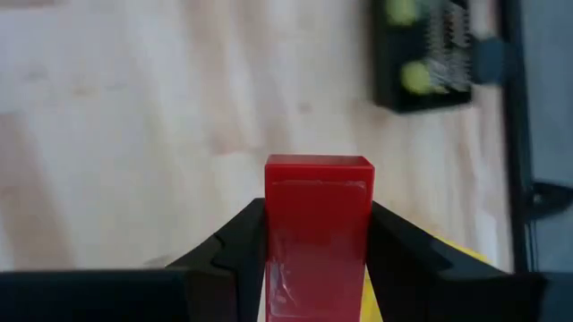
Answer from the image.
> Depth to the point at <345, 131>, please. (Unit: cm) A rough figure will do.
33 cm from the camera.
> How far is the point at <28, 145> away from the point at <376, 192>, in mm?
Roughly 339 mm in a straight line.
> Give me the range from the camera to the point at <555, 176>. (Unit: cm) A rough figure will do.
47 cm or so.
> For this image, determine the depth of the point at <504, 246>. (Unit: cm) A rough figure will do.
Close to 44 cm.
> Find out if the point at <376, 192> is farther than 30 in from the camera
no
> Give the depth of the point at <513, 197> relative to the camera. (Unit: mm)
Close to 432 mm.
